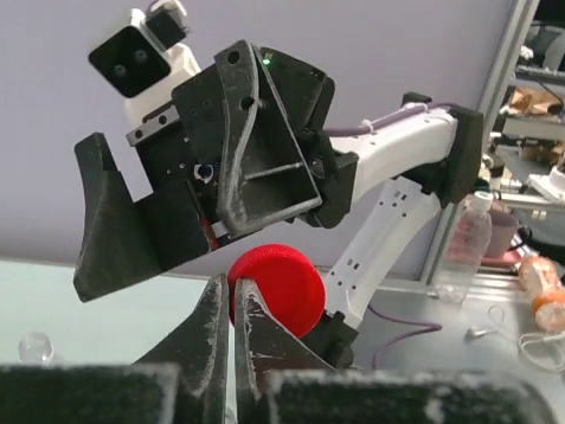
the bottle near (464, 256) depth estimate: 847 mm
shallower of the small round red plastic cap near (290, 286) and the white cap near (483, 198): the small round red plastic cap
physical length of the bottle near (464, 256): 214 mm
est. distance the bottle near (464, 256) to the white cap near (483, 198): 115 mm
